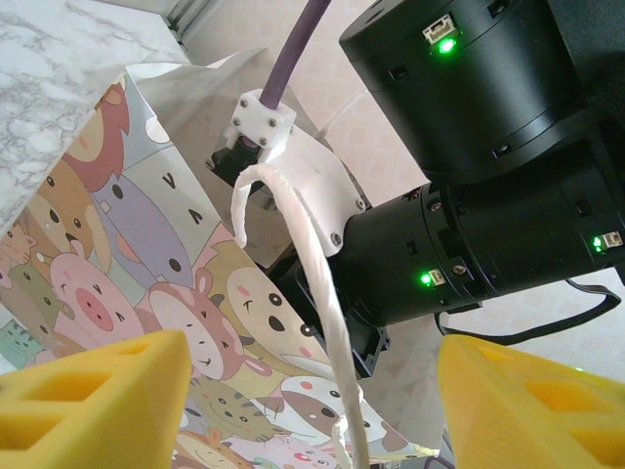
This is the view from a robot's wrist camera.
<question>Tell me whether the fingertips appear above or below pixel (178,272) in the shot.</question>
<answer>The fingertips appear below pixel (178,272) in the shot.</answer>
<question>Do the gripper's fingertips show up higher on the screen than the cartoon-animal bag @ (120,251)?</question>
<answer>No.</answer>
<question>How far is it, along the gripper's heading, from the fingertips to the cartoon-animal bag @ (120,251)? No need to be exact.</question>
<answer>Around 3 in forward.</answer>
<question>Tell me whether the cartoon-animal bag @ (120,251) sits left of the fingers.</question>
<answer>Yes</answer>
